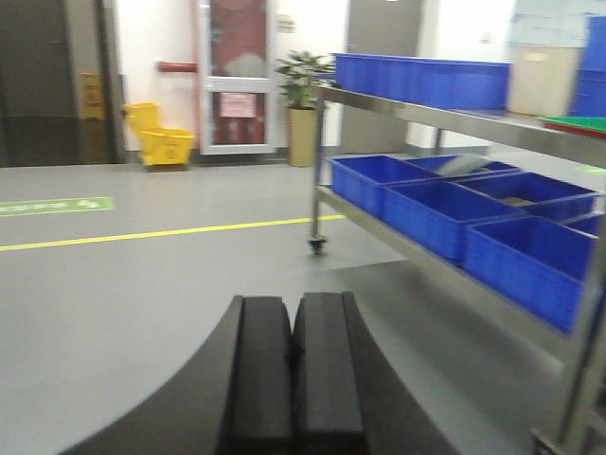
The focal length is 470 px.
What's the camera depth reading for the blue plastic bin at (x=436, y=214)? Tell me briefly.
Close to 1609mm.
